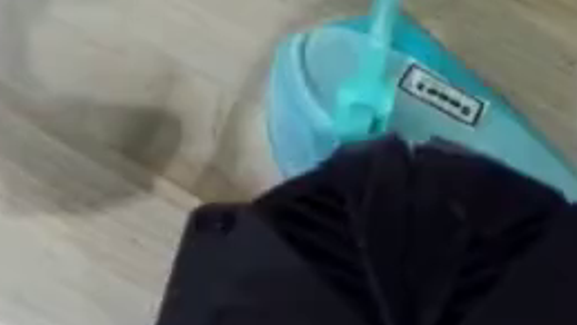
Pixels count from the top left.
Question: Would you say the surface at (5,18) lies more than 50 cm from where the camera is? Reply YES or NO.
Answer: NO

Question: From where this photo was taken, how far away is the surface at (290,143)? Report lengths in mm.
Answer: 298 mm

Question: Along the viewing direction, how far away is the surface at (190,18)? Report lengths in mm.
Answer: 351 mm

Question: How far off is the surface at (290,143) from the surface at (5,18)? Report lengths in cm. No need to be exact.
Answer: 15 cm

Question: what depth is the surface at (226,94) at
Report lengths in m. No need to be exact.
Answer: 0.35 m

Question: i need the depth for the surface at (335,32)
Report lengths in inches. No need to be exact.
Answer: 12 in

